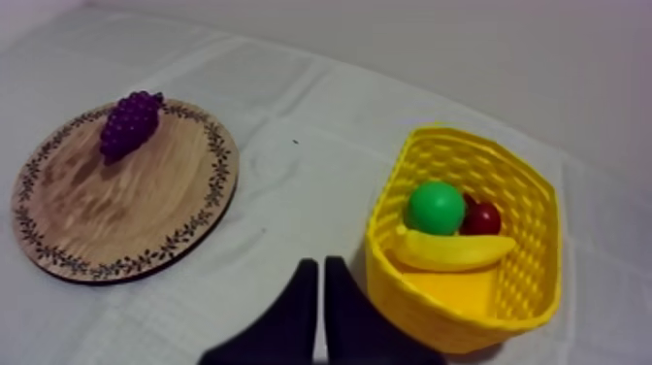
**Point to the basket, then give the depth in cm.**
<456, 136>, 40.5 cm

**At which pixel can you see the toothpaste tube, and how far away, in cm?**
no toothpaste tube in view

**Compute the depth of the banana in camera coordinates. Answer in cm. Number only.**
38.0

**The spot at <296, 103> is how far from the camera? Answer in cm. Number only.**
56.7

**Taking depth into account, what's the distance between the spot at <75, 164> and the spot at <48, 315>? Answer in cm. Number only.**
21.5

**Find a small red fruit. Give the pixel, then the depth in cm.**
<481, 218>, 41.2 cm

